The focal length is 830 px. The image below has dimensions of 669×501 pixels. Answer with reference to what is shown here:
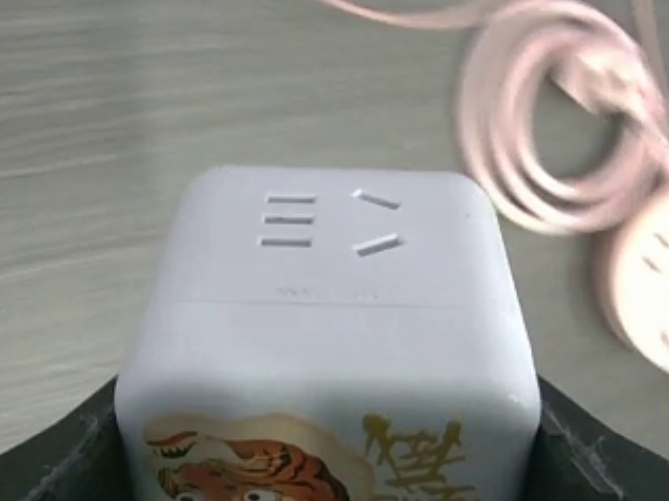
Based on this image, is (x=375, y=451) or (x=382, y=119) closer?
(x=375, y=451)

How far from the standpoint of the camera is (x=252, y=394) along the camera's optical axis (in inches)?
4.13

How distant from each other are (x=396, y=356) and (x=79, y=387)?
0.241 meters

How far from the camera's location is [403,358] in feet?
0.352

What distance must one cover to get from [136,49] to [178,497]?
0.755ft

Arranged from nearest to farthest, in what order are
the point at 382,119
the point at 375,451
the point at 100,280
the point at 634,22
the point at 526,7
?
the point at 375,451, the point at 100,280, the point at 382,119, the point at 526,7, the point at 634,22

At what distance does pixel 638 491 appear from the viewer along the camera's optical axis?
0.275 ft

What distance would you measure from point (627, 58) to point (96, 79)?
0.817 ft

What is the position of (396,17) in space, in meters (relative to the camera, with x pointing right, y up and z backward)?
(0.027, 0.099, -0.356)

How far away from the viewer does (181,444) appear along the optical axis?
0.109 meters

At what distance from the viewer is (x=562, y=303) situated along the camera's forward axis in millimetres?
424

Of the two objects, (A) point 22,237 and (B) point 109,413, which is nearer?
(B) point 109,413

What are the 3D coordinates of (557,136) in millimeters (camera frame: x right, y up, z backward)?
(109, 56, -405)

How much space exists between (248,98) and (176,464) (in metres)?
0.239

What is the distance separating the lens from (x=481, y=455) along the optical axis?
109 millimetres

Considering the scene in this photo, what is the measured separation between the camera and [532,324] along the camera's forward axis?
417 millimetres

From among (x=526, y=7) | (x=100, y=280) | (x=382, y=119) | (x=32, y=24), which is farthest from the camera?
(x=526, y=7)

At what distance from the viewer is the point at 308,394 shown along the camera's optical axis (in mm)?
105

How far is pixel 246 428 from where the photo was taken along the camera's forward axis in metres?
0.107

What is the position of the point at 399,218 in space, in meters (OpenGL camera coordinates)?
(0.010, 0.005, -0.134)

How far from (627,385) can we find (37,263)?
0.318 metres

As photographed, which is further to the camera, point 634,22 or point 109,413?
point 634,22
